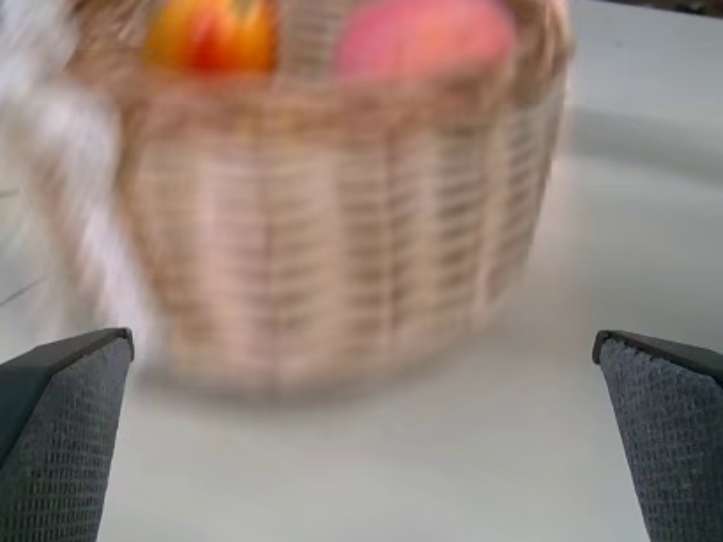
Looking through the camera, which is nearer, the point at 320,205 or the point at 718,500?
the point at 718,500

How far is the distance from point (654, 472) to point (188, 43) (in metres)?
0.243

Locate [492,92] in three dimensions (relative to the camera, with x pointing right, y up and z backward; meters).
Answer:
(0.036, 0.049, -0.200)

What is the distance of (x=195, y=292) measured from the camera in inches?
8.02

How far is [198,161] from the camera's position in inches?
6.98

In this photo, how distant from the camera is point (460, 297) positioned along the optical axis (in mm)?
238

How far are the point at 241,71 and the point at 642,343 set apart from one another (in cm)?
22.5

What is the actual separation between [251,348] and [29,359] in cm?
13.7

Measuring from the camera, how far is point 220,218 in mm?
187

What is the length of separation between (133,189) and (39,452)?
0.127 metres

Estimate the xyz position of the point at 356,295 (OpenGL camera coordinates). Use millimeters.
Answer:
(-2, -8, -211)

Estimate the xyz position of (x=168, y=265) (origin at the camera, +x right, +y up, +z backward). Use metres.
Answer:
(-0.056, 0.002, -0.199)

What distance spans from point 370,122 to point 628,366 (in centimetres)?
10.2

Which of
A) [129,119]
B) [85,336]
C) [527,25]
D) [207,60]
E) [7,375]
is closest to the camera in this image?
[7,375]

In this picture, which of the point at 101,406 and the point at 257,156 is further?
the point at 257,156

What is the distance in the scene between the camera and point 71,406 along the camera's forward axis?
77 millimetres

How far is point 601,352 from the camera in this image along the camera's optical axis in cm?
10.9

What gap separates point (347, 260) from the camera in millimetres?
202

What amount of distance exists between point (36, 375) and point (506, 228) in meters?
0.182

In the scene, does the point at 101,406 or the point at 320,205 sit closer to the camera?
the point at 101,406

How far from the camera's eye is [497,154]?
0.208 m

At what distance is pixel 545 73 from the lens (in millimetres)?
216

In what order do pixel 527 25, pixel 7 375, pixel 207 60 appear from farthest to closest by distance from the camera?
pixel 207 60 → pixel 527 25 → pixel 7 375
